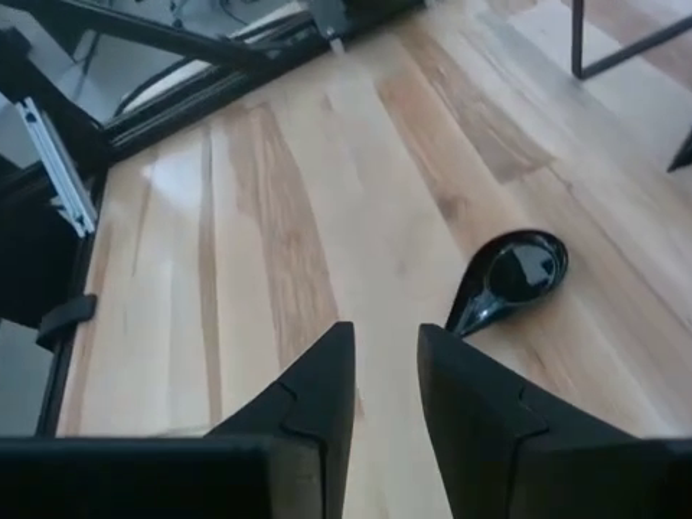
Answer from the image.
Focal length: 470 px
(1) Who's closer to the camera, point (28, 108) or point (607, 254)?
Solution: Of point (607, 254) and point (28, 108), the one nearer the lens is point (607, 254).
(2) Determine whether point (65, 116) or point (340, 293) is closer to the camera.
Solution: Between point (340, 293) and point (65, 116), the nearer to the camera turns out to be point (340, 293).
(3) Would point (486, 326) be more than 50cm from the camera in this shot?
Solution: No
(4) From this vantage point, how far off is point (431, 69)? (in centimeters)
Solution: Point (431, 69) is at a depth of 42.3cm.
